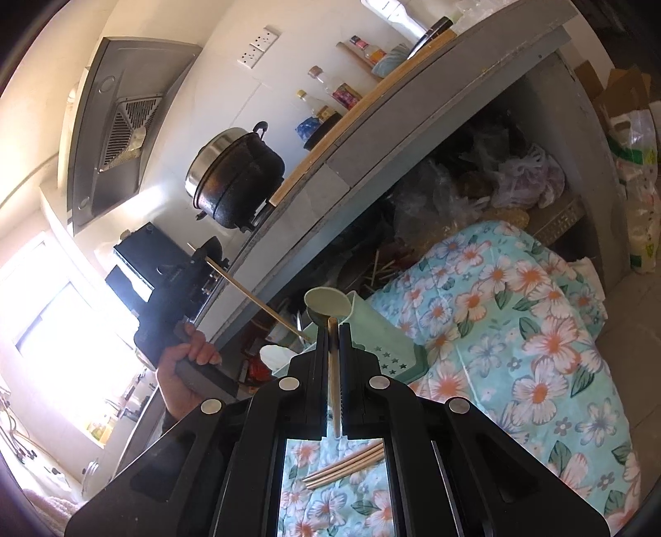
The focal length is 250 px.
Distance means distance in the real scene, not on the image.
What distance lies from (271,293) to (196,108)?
2.911 ft

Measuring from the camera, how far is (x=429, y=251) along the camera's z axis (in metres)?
0.48

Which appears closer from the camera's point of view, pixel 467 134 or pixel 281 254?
pixel 281 254

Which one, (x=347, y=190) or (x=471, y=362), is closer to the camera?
(x=471, y=362)

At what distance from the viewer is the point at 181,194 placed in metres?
1.03

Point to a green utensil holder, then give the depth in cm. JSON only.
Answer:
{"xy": [380, 343], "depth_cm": 28.9}

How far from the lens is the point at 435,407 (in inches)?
2.57

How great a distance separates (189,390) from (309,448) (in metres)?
0.25

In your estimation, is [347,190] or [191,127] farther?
[191,127]

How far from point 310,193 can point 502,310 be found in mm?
315

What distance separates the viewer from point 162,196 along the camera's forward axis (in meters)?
1.04

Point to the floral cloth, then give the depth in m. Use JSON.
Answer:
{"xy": [517, 331], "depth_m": 0.228}

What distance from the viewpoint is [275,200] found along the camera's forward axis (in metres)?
0.42

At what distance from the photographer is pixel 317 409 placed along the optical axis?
68 mm

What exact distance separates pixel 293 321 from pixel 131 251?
904mm

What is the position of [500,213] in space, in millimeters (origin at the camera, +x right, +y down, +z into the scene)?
(373, -134, 483)

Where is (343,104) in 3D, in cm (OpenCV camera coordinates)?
(1.8, -48.4, 62.0)

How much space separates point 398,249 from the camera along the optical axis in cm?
63.4

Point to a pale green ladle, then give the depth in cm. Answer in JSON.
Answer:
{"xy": [326, 304], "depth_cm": 31.9}

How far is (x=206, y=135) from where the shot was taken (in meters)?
0.85

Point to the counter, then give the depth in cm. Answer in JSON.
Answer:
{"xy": [393, 136], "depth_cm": 30.6}
